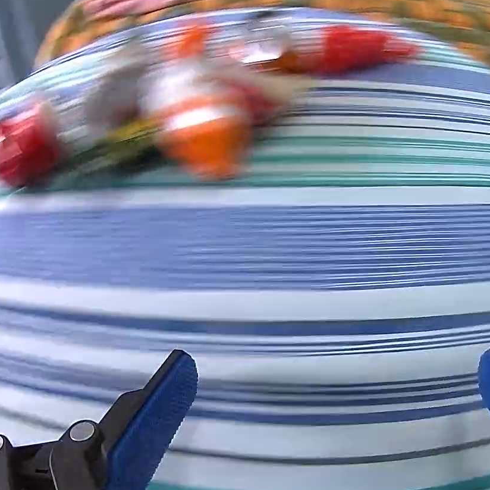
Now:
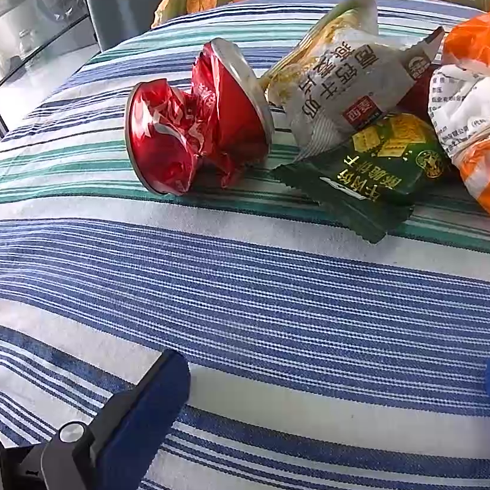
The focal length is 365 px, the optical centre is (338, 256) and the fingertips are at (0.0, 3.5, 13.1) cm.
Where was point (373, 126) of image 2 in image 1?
[136, 120]
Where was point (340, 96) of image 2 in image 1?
[105, 107]
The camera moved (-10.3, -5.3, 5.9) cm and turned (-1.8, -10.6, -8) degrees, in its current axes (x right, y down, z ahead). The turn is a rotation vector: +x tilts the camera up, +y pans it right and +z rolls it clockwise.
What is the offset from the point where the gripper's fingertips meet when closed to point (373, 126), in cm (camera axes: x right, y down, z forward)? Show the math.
Same point in image 1: (136, 120)
Lens distortion: too large to triangulate
Estimated depth ≈ 16.4 cm
Right of the camera ≈ 1.6 cm
Down from the camera ≈ -6.2 cm
Offset = (right, down, depth) − fingertips = (1.6, -6.2, 16.4) − (0.0, 3.5, 13.1) = (1.6, -9.7, 3.3) cm
If I closed now, would that point be between the fingertips? no
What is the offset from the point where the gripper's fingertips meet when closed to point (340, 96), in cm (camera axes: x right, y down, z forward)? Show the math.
Same point in image 1: (105, 107)
Lens distortion: too large to triangulate
Estimated depth ≈ 15.3 cm
Right of the camera ≈ 0.1 cm
Down from the camera ≈ -7.2 cm
Offset = (right, down, depth) − fingertips = (0.1, -7.2, 15.3) − (0.0, 3.5, 13.1) = (0.1, -10.7, 2.2) cm
If I closed now, would that point be between the fingertips? no
